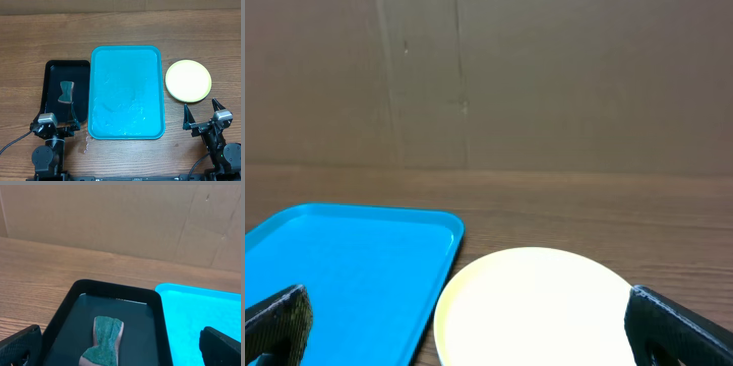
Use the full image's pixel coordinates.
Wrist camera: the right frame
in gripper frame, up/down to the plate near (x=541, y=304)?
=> A correction of 0.172m down.
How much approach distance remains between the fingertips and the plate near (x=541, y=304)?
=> Around 0.172m to go.
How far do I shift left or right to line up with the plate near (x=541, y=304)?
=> 0.072m right to line up with the plate near (x=541, y=304).
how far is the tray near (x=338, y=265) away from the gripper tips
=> The tray near (x=338, y=265) is 0.352m away.
